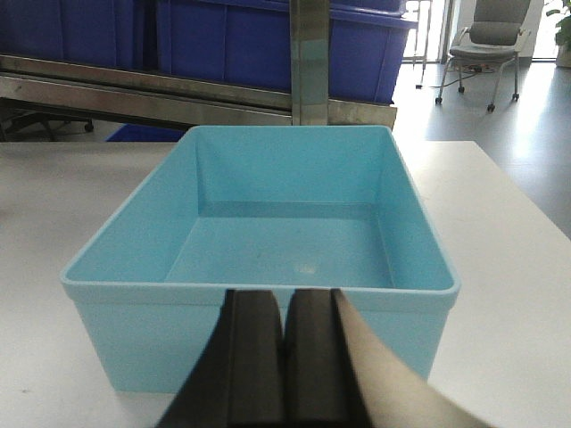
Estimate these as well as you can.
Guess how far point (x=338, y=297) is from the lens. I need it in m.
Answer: About 0.108 m.
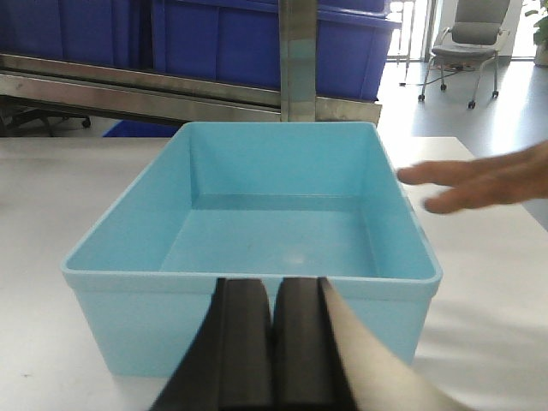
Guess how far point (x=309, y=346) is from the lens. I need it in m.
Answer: About 0.085 m.
